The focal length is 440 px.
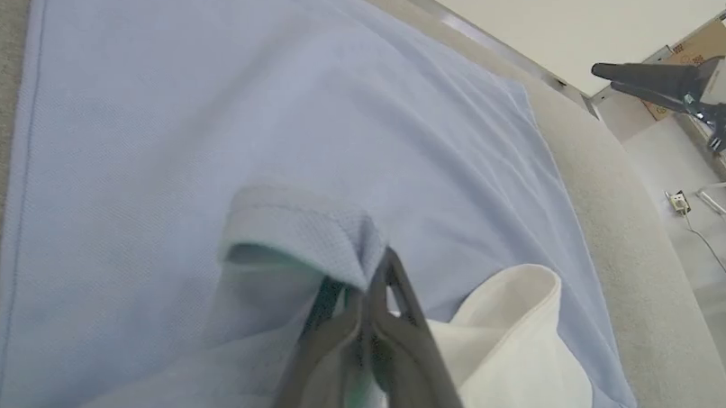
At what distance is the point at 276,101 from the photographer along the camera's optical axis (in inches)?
9.22

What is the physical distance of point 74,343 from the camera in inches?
5.36

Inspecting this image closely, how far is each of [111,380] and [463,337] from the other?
0.149m

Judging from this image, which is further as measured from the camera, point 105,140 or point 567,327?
point 567,327

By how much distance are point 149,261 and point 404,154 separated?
170 mm

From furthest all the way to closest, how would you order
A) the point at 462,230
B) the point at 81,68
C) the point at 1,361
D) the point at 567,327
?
the point at 567,327, the point at 462,230, the point at 81,68, the point at 1,361

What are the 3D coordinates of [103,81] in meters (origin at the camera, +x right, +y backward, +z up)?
(-0.107, -0.180, 0.051)

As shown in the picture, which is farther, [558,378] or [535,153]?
[535,153]

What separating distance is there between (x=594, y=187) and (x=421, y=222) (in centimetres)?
30.7

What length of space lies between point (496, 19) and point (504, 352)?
1331mm

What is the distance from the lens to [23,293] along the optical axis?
5.25 inches

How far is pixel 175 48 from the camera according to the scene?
21.0 centimetres

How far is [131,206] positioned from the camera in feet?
0.539

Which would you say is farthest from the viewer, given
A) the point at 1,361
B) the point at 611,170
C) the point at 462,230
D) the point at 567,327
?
the point at 611,170

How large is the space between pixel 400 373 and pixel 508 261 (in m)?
0.250

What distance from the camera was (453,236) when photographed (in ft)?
0.902

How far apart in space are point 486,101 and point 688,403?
0.353 m

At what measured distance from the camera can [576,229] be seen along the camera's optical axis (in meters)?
0.385

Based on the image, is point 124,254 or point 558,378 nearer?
point 124,254

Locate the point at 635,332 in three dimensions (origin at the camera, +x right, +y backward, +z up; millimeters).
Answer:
(242, -385, -114)

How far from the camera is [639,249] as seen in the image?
48.8 cm

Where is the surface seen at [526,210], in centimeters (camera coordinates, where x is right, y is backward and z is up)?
(12.8, -34.8, -0.5)

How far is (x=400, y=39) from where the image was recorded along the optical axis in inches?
14.09
